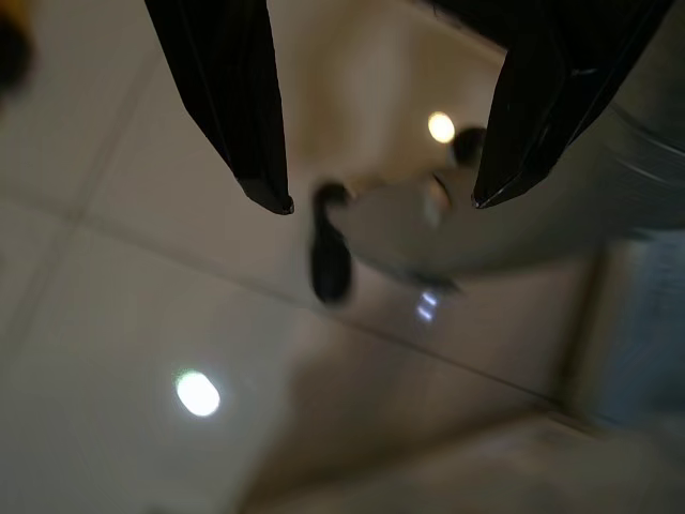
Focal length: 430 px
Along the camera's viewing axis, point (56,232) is 572mm out.
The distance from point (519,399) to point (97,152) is 797mm.
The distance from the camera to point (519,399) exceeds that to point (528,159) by 673mm.
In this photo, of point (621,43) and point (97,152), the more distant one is point (97,152).
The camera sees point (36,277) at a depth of 566mm.
